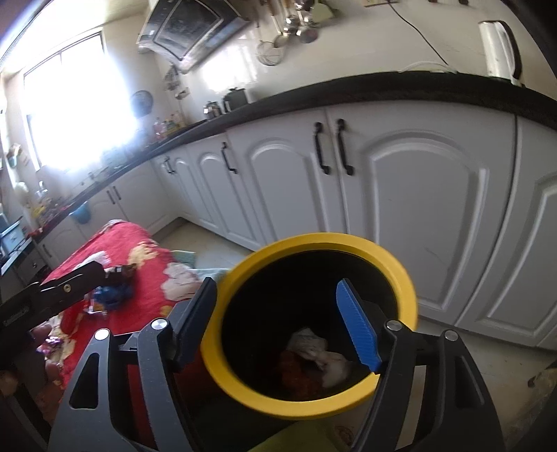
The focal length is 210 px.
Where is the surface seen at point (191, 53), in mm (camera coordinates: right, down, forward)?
(-641, -1320, 1108)

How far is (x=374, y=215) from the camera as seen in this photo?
47.0 centimetres

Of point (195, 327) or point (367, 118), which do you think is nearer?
point (195, 327)

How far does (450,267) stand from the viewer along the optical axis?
376 millimetres

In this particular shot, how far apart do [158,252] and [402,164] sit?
480 mm

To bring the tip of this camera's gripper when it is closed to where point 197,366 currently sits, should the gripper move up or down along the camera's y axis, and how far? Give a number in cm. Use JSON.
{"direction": "down", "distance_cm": 13.8}

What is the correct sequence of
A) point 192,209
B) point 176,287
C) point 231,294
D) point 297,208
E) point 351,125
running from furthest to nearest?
point 192,209
point 297,208
point 351,125
point 231,294
point 176,287

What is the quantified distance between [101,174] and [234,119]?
6.003 ft

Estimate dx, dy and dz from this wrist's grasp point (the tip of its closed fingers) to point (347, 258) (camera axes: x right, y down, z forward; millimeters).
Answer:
(108, 10, 186)

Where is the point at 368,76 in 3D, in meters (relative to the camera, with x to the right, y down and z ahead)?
(0.157, -0.260, 0.272)

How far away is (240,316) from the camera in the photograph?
31.7cm

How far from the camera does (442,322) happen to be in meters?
0.495

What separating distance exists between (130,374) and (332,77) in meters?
1.176

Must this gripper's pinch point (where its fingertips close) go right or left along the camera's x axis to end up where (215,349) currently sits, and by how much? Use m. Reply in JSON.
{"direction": "left", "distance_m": 0.075}

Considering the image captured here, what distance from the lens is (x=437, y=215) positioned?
1.145 ft

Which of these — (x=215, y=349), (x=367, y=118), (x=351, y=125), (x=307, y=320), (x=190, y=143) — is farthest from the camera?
(x=190, y=143)

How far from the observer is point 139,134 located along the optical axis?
1.726 meters

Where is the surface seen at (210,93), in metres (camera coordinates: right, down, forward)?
(-0.525, -1.076, 1.390)

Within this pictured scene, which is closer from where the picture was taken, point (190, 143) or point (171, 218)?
point (190, 143)

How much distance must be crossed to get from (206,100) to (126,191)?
992 mm

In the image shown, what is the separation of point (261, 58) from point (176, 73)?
1.206 metres

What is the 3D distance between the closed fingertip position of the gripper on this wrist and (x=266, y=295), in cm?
24.4

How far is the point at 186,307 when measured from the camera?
0.089 metres

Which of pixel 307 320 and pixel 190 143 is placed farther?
pixel 190 143

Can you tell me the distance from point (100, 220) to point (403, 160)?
1881 millimetres

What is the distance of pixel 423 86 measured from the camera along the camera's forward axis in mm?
221

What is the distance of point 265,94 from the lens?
3.643ft
